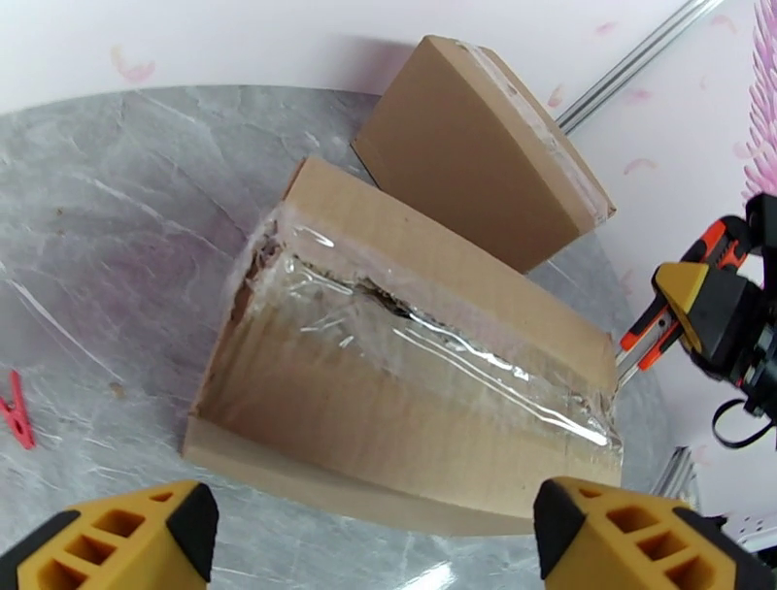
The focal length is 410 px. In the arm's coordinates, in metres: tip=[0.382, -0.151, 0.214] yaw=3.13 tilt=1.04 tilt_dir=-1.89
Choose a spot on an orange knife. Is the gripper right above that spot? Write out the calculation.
Orange knife: at (643, 338)
Spot straight below the gripper: (245, 495)
Error right in the image ≈ 0.214 m
Error up in the image ≈ 0.091 m
Image right, in the arm's axes = (cos(yaw), sin(yaw)) = (cos(3.13), sin(3.13)) = (-1.000, 0.012)
Image up, in the arm's axes = (-sin(yaw), cos(yaw)) = (-0.012, -1.000)
Move = error right × image right + error up × image up = 0.214 × (-1.000, 0.012) + 0.091 × (-0.012, -1.000) = (-0.215, -0.088) m
Goal = tip + move = (0.382, -0.151) + (-0.215, -0.088) = (0.167, -0.239) m
Distance to move = √((-0.215)² + (-0.088)²) = 0.232 m
Lined up (within 0.02 m)? 0.232 ≥ 0.02, so no
